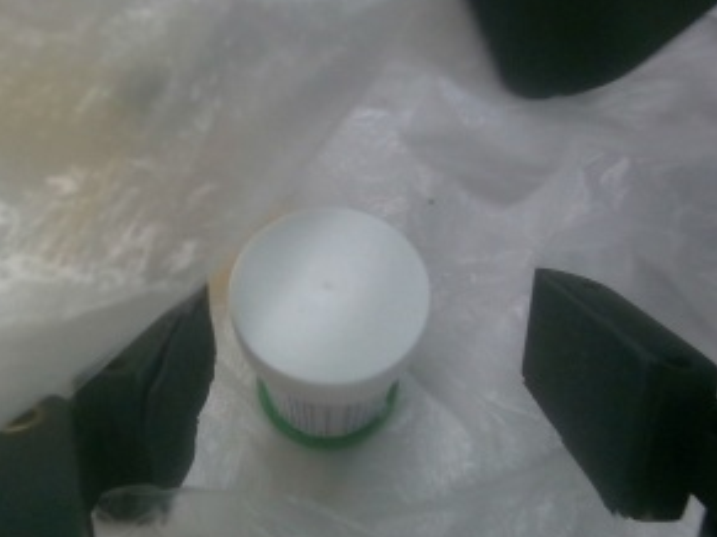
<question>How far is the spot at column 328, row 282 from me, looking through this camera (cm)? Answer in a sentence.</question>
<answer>In this image, the depth of the spot at column 328, row 282 is roughly 11.0 centimeters.</answer>
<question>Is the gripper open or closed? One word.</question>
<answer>Open</answer>
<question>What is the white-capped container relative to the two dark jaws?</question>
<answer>Between them</answer>
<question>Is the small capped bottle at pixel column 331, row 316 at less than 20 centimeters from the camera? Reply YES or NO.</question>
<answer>YES</answer>
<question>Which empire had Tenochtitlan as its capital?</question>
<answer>Tenochtitlan was the capital of the Aztec Empire.</answer>
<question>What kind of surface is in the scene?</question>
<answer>It's a crinkled, translucent plastic sheet or bag.</answer>
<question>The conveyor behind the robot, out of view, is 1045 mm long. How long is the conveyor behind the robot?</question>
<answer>The conveyor is 1045 mm long.</answer>
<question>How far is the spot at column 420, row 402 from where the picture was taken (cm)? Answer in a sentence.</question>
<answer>The scene depth at the spot at column 420, row 402 is 14.7 centimeters.</answer>
